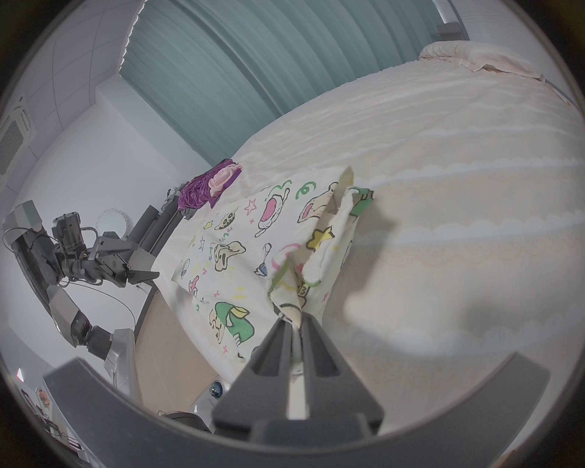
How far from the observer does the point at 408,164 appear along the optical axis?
0.468ft

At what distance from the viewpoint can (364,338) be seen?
0.09 metres

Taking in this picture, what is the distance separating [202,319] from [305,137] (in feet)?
1.48

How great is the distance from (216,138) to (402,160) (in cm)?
243.0

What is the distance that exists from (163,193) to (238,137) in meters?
1.43

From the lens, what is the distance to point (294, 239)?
97 mm

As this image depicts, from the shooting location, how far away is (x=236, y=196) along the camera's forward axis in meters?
0.41

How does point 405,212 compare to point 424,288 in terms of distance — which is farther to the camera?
point 405,212

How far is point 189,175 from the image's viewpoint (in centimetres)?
207.2

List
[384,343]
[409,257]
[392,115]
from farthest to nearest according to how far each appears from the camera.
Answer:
[392,115] > [409,257] > [384,343]

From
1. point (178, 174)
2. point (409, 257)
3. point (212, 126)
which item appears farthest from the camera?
point (178, 174)

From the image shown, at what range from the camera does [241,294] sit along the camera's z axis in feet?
0.37

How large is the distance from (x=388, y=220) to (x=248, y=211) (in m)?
0.15

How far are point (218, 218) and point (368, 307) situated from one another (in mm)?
234

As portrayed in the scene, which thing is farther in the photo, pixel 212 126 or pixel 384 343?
pixel 212 126

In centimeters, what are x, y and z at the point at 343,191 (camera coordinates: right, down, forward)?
(3.6, -3.0, 10.7)

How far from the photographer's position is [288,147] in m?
0.41

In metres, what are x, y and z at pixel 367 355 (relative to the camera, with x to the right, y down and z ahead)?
(0.047, 0.075, 0.078)

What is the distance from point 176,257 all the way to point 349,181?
569 mm

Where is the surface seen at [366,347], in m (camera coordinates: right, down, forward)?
(0.048, 0.072, 0.081)

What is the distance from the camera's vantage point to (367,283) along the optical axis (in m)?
0.11

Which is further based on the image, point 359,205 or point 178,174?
point 178,174

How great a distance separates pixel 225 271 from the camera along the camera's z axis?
139mm
